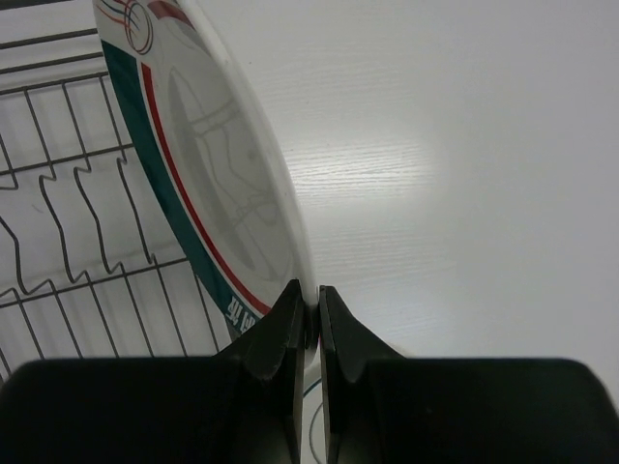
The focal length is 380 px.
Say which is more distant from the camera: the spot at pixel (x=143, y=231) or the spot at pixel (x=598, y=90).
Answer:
the spot at pixel (x=598, y=90)
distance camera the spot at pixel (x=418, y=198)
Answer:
around 400 millimeters
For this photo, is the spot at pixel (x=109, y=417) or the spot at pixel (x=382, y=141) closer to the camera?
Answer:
the spot at pixel (x=109, y=417)
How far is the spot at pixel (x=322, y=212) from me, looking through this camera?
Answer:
around 386 millimeters
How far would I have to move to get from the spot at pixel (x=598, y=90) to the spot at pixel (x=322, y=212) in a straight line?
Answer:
around 335 millimeters
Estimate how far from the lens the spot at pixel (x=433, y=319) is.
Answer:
around 424 millimeters
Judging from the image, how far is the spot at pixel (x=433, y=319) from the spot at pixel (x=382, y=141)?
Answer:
around 203 millimeters
